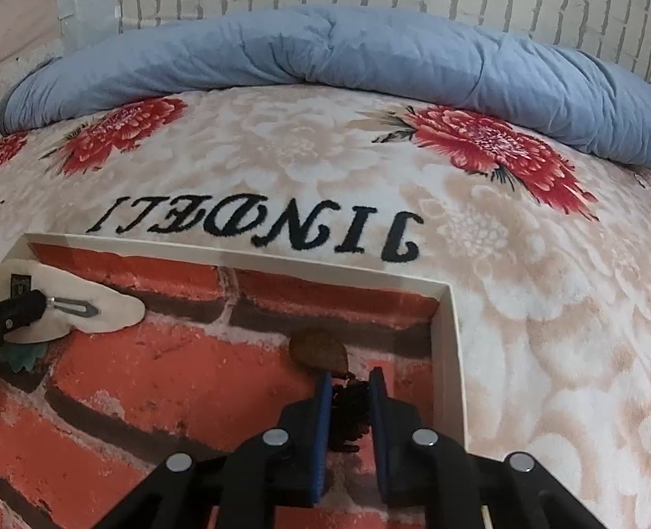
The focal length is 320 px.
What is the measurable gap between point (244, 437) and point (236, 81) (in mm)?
544

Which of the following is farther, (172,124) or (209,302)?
(172,124)

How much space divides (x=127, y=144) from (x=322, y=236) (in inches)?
13.59

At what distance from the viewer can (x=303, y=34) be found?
421 mm

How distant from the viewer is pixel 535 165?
325 mm

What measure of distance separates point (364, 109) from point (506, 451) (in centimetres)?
42.3

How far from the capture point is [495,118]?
1.439 feet

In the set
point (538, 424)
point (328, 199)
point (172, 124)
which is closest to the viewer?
point (538, 424)

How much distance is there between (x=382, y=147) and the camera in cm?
31.5

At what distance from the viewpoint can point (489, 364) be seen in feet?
0.508

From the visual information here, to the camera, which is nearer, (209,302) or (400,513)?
(400,513)

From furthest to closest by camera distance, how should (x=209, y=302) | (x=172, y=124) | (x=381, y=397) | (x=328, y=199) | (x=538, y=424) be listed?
(x=172, y=124)
(x=328, y=199)
(x=209, y=302)
(x=538, y=424)
(x=381, y=397)

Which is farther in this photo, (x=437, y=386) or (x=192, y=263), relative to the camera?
(x=192, y=263)

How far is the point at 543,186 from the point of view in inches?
11.32

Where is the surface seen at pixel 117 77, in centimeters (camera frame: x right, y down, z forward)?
(-42.1, -38.4, 45.2)

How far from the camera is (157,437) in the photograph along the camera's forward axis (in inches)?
4.77

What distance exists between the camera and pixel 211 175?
27.4 centimetres

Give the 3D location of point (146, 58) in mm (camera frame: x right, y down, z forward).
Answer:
(-351, -407, 445)

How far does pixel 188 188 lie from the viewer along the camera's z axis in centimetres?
26.0

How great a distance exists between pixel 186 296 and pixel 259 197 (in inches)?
4.01

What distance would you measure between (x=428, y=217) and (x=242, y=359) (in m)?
0.170

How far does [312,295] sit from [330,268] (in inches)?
0.77

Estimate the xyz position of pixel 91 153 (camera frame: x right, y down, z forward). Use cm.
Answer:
(-33.8, -16.8, 34.6)
